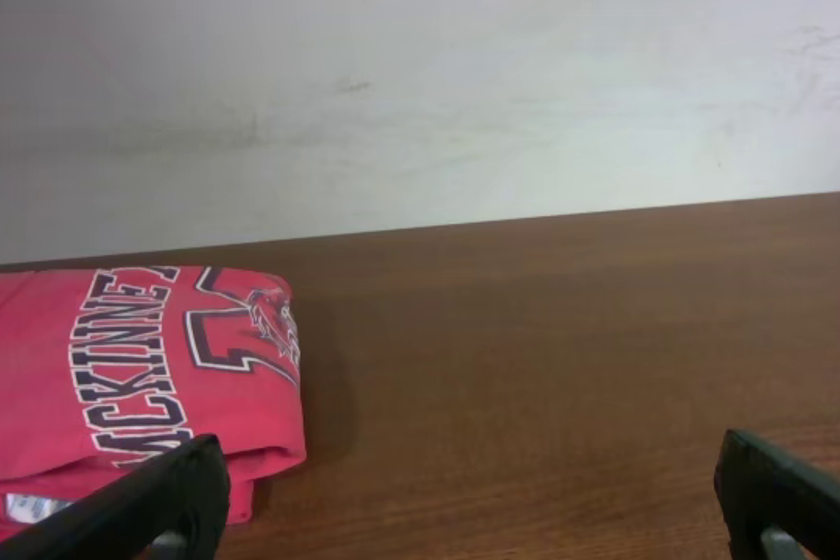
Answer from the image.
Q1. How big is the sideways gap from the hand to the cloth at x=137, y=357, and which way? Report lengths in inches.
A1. 7.5 left

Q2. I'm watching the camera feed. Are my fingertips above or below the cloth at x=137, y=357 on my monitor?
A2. below

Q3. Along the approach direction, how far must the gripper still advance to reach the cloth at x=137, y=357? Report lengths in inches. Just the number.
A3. 6.5

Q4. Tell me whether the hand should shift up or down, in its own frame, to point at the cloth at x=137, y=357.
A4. down

